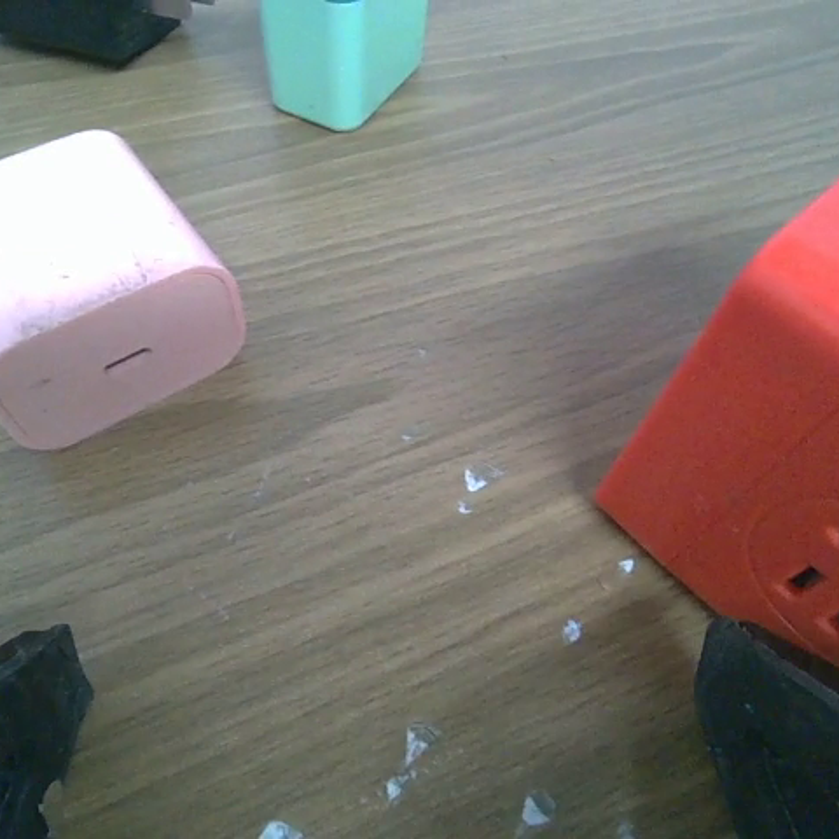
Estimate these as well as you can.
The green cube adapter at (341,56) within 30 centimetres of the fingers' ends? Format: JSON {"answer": true}
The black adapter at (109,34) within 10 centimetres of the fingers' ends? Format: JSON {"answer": false}
